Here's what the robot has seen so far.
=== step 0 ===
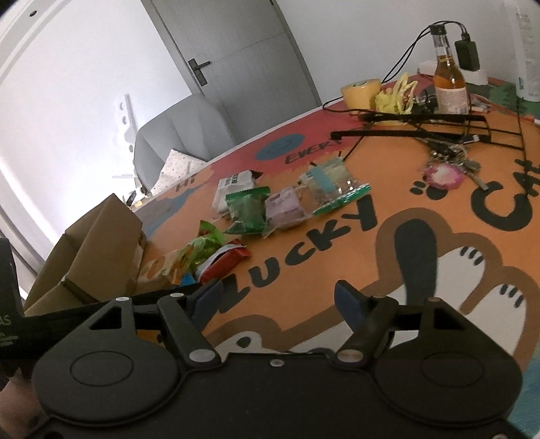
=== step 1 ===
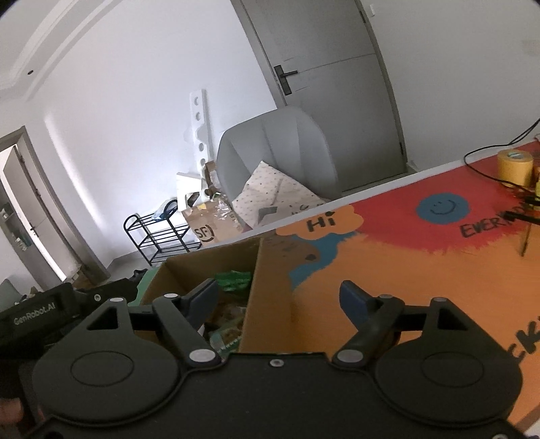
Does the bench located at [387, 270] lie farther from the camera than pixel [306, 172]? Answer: No.
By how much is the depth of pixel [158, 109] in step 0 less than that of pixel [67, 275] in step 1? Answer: 488 mm.
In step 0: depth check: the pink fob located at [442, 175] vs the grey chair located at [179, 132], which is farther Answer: The grey chair.
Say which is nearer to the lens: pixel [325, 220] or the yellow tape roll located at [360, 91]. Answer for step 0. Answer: Pixel [325, 220].
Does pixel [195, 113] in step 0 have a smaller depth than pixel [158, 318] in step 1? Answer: No.
